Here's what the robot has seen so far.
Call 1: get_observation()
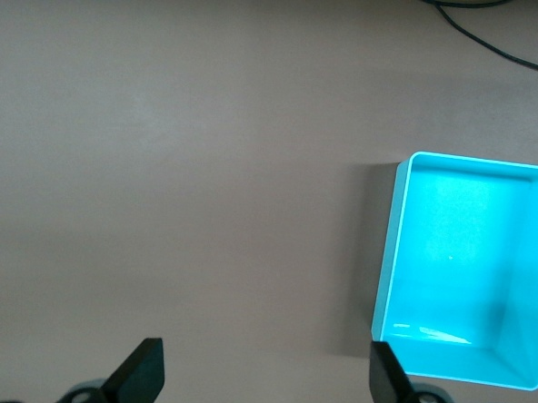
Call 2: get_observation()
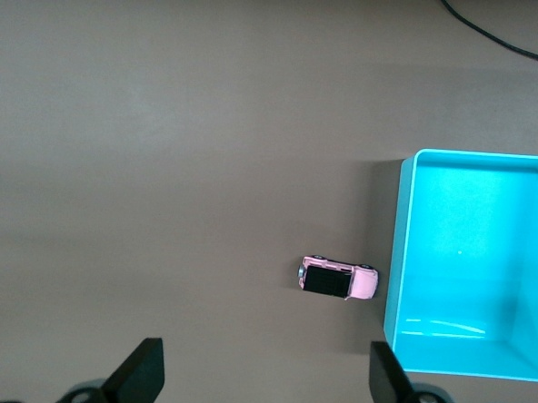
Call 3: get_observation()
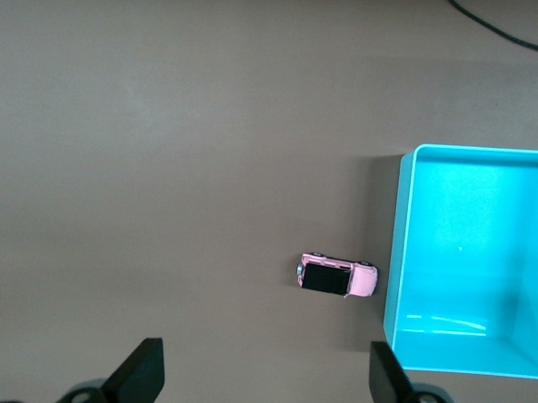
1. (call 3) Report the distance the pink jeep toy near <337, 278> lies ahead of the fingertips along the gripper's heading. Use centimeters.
38.5
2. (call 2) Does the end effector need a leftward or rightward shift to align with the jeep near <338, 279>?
right
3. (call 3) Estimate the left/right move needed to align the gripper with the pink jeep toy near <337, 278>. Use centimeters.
8.5 to the right
